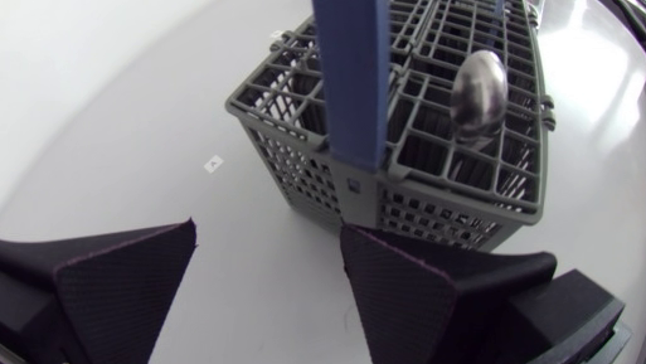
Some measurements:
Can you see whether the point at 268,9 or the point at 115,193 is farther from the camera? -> The point at 268,9.
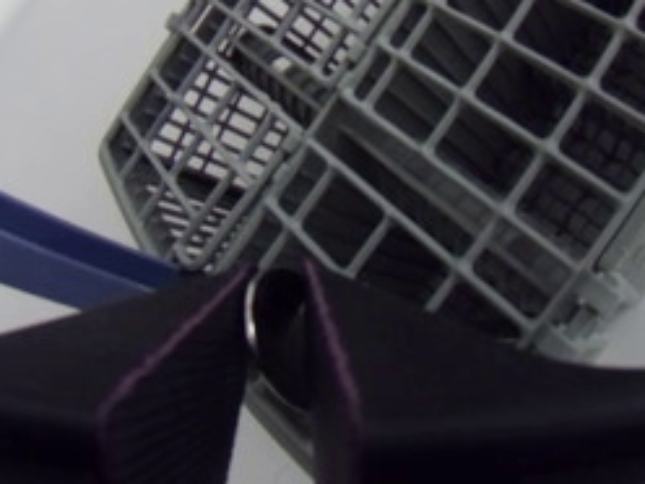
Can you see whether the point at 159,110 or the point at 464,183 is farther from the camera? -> The point at 159,110.
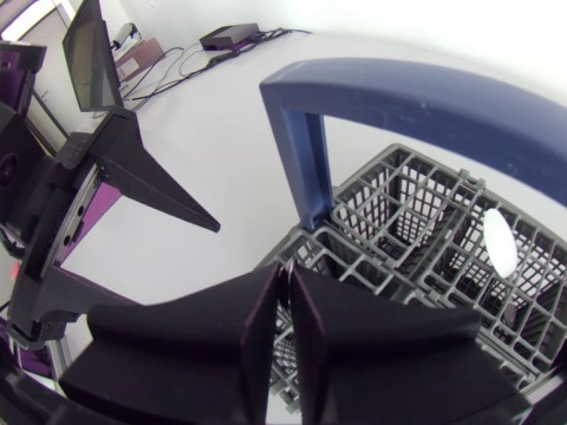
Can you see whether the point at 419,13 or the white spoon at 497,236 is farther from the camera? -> The point at 419,13.
